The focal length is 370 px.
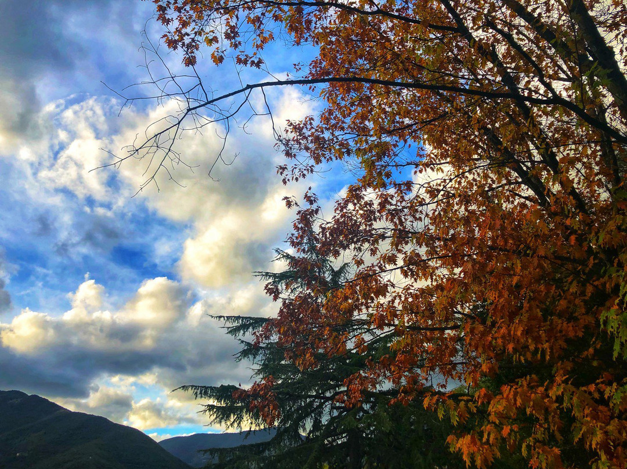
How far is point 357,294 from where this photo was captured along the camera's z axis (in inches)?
296

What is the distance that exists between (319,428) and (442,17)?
12985 millimetres

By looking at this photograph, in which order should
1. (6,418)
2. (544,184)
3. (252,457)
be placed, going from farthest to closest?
(6,418) > (252,457) > (544,184)

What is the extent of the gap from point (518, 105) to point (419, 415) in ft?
27.8

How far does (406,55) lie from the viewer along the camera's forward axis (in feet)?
20.7

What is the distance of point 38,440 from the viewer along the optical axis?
1464 inches

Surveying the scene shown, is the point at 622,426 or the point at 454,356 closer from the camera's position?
the point at 622,426

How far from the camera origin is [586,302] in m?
6.54

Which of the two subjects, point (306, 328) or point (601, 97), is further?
point (306, 328)

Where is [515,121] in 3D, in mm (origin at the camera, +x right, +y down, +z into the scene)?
(3519, -1980, 6531)

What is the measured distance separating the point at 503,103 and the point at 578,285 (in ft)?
10.4

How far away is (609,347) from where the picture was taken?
22.3 ft

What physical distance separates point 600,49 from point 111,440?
4960 cm

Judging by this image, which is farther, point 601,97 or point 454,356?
point 454,356

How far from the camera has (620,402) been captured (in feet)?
14.0

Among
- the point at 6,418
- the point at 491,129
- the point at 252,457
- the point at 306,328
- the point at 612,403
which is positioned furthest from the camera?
the point at 6,418

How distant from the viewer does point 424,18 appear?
6.07 metres

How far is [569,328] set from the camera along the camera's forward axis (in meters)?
5.15

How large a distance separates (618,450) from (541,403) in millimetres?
979

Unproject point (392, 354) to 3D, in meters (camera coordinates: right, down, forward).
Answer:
(2.41, 3.67, 11.47)

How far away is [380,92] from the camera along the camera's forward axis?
21.7ft

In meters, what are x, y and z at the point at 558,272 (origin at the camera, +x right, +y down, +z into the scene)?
(3.99, 0.62, 6.09)

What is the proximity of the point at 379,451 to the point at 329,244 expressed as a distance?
6630mm
